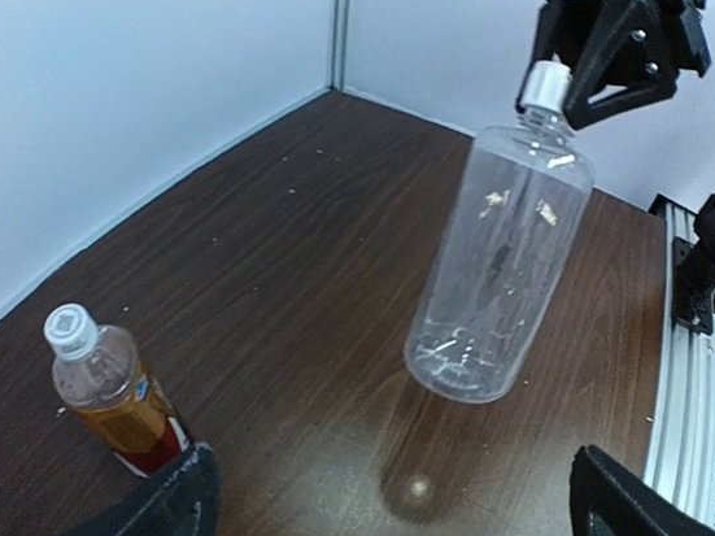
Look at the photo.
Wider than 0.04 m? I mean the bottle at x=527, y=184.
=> Yes
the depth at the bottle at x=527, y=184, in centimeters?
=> ~19.4 cm
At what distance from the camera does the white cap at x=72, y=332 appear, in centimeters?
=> ~20.2 cm
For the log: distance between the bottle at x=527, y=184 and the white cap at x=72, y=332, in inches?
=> ~10.2 in
